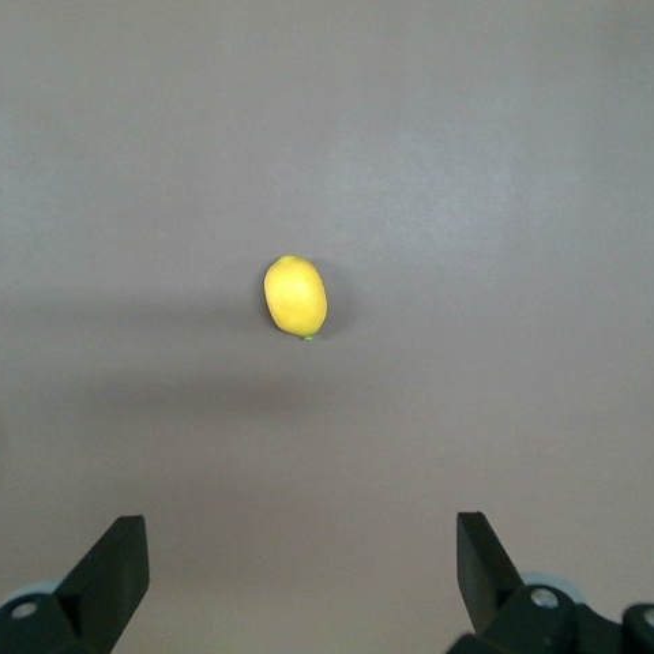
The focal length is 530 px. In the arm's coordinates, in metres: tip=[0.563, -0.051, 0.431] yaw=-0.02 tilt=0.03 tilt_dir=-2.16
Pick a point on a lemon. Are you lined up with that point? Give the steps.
Lemon: at (296, 296)
Going straight down, the gripper lands at: (331, 328)
Gap right in the image ≈ -0.034 m
Gap up in the image ≈ 0.040 m
Image right, in the arm's axes = (cos(yaw), sin(yaw)) = (cos(-0.02), sin(-0.02)) = (1.000, -0.020)
Image up, in the arm's axes = (-sin(yaw), cos(yaw)) = (0.020, 1.000)
Move = gap right · image right + gap up · image up = -0.034 · (1.000, -0.020) + 0.040 · (0.020, 1.000) = (-0.033, 0.041) m
Target = tip + move = (0.563, -0.051) + (-0.033, 0.041) = (0.530, -0.010) m
Distance to move = √((-0.033)² + 0.041²) = 0.053 m
Lined up (within 0.02 m)? 0.053 ≥ 0.02, so no
